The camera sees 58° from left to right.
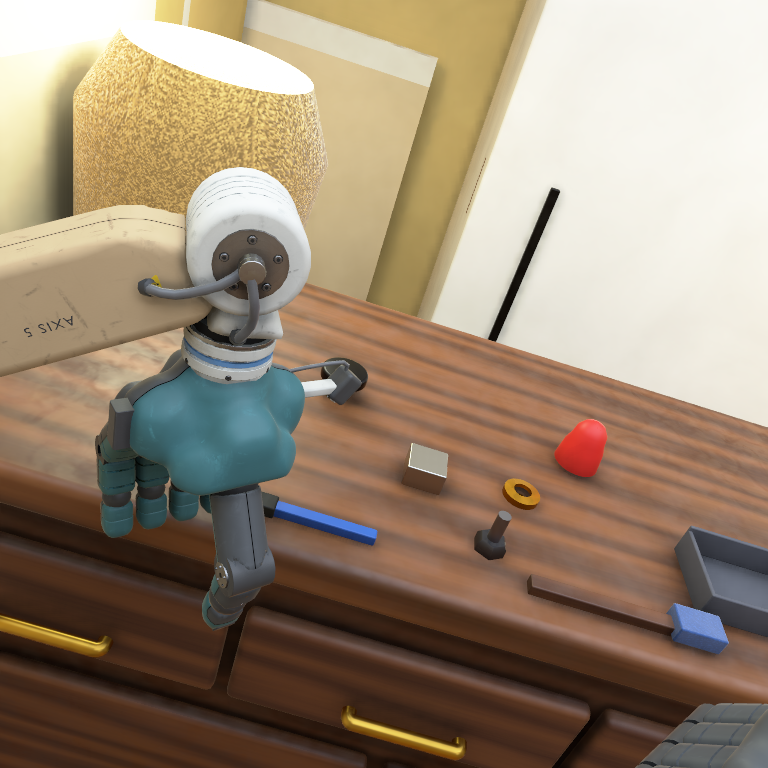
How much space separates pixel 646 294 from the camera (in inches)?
71.01

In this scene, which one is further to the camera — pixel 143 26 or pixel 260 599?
pixel 143 26

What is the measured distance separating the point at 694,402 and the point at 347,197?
126.6 cm

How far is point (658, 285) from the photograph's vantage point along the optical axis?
1787 mm

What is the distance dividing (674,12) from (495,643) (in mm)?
1421

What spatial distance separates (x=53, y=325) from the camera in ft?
1.284

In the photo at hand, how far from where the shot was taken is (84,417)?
28.01 inches

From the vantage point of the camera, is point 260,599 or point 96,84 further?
point 96,84

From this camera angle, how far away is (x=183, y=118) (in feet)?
3.370

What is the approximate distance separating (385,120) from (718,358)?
1.222 m

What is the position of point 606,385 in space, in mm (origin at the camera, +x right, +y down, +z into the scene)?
(360, 2, 1107)

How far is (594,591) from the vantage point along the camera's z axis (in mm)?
710

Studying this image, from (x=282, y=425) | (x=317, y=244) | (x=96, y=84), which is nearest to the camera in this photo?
(x=282, y=425)

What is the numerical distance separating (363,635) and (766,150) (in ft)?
4.925

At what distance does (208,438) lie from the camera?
43.8 cm

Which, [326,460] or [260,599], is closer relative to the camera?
[260,599]

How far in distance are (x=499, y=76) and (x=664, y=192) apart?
2.537 ft

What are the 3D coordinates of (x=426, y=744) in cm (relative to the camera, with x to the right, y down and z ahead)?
(4.3, 36.7, 69.8)

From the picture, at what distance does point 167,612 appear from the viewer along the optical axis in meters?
0.684

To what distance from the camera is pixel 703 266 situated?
1747 mm

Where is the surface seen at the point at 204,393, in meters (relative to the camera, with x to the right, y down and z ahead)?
(-0.115, 0.006, 0.439)

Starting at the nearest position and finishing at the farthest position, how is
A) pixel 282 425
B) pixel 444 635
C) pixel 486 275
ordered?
pixel 282 425, pixel 444 635, pixel 486 275

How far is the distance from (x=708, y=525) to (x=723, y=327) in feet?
3.707
